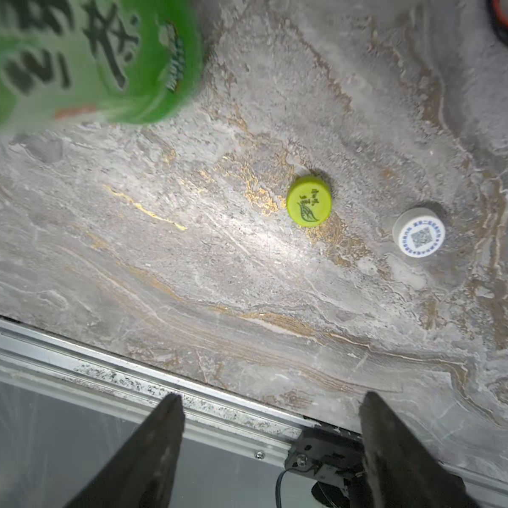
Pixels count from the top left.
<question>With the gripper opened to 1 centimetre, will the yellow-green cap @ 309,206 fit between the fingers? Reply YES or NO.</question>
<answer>NO</answer>
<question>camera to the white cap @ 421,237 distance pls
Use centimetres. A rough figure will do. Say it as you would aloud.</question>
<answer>Nineteen centimetres</answer>
